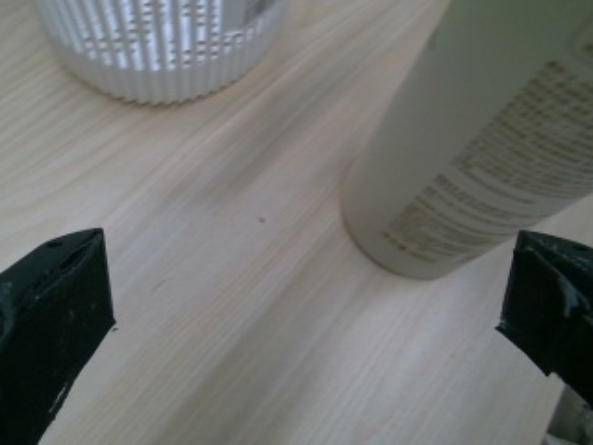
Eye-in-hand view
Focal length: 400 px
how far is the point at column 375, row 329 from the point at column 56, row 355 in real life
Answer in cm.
15.9

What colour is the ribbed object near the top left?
White

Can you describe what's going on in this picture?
A pale wood-grain surface is seen from above, with a ribbed white object at the top left and a smooth, pale cylindrical container covered in printed text at the right. Two dark gripper fingers reach in from the left and right edges, and neither is holding anything.

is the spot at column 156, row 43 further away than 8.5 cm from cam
Yes.

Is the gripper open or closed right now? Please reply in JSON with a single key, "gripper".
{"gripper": "open"}

